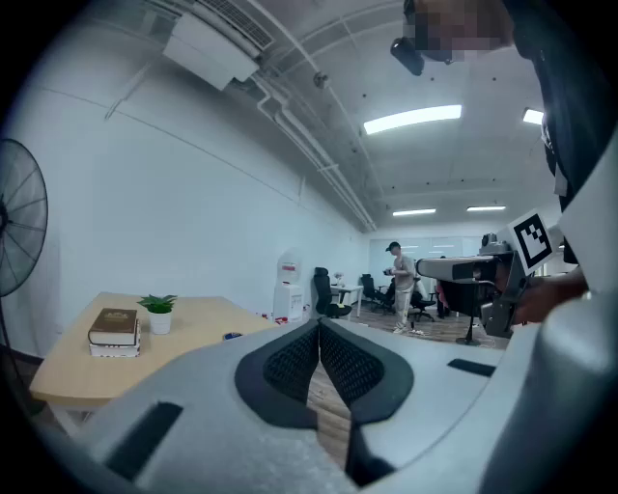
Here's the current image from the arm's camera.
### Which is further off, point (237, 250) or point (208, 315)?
Point (237, 250), it's more distant.

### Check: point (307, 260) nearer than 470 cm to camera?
yep

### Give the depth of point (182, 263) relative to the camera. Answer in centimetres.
About 103 cm.

